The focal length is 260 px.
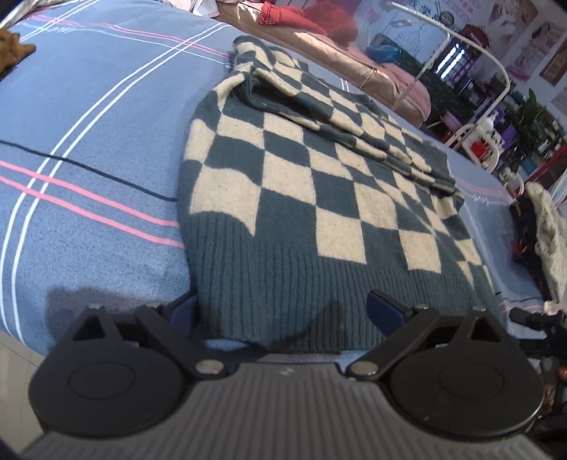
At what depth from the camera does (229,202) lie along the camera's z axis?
17.1 cm

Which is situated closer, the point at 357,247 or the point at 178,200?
the point at 178,200

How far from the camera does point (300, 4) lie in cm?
146.8

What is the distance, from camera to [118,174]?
0.153 metres

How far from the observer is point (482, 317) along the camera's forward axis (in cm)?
7.5

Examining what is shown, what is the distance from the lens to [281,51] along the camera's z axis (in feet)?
1.276

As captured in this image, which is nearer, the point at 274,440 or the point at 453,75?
the point at 274,440

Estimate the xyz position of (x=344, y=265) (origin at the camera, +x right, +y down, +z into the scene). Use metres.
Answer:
(0.045, 0.029, 0.202)

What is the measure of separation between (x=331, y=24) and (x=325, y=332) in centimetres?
138.6

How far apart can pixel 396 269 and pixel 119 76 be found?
354 mm

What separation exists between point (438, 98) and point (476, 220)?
12.023ft

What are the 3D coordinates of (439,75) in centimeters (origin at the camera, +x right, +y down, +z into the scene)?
(236.1, -236.7, 307.2)

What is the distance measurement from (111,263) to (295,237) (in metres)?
0.126

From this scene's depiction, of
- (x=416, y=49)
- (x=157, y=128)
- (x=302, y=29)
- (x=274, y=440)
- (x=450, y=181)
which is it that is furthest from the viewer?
(x=416, y=49)

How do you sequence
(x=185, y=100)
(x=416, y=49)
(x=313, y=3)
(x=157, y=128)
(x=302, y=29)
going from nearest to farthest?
(x=157, y=128) → (x=185, y=100) → (x=302, y=29) → (x=313, y=3) → (x=416, y=49)

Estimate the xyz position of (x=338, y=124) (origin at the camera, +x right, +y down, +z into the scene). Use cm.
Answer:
(6.9, -13.9, 32.8)

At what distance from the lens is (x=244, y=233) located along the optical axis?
0.539 ft

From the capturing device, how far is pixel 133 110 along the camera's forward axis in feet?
0.643

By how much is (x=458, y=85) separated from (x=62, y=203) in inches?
181.48

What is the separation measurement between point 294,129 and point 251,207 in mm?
158

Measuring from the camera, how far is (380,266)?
220mm

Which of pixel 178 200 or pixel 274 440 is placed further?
pixel 178 200

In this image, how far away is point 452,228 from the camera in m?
0.365
